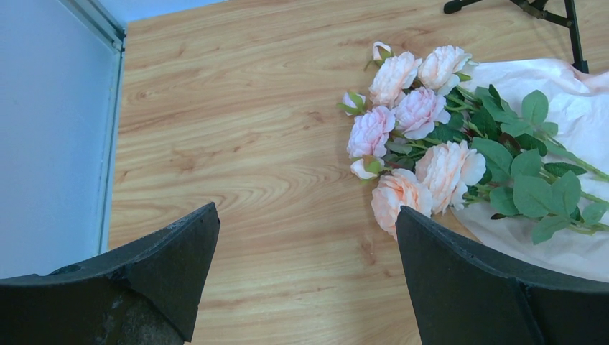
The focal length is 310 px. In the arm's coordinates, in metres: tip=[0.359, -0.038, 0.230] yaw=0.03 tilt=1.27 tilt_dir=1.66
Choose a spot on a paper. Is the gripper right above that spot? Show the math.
Paper: pixel (574, 254)
Spot straight below the gripper: (337, 260)
Error right in the picture ≈ 0.239 m
Error up in the picture ≈ 0.004 m
Picture right, in the arm's axes = (cos(yaw), sin(yaw)) = (cos(0.03), sin(0.03)) = (1.000, 0.030)
Picture up, in the arm's axes = (-sin(yaw), cos(yaw)) = (-0.030, 1.000)
Move = error right * picture right + error up * picture up = 0.239 * (1.000, 0.030) + 0.004 * (-0.030, 1.000) = (0.239, 0.011) m
New position = tip + move = (0.359, -0.038) + (0.239, 0.011) = (0.598, -0.027) m
Length of the move = sqrt(0.239^2 + 0.011^2) = 0.239 m
Lined up (within 0.02 m)? 0.239 >= 0.02, so no
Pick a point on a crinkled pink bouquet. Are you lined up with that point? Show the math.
Crinkled pink bouquet: pixel (451, 150)
Spot straight below the gripper: (337, 260)
Error right in the picture ≈ 0.115 m
Error up in the picture ≈ 0.095 m
Picture right, in the arm's axes = (cos(yaw), sin(yaw)) = (cos(0.03), sin(0.03)) = (1.000, 0.030)
Picture up, in the arm's axes = (-sin(yaw), cos(yaw)) = (-0.030, 1.000)
Move = error right * picture right + error up * picture up = 0.115 * (1.000, 0.030) + 0.095 * (-0.030, 1.000) = (0.112, 0.098) m
New position = tip + move = (0.359, -0.038) + (0.112, 0.098) = (0.471, 0.060) m
Length of the move = sqrt(0.112^2 + 0.098^2) = 0.149 m
Lined up (within 0.02 m)? 0.149 >= 0.02, so no
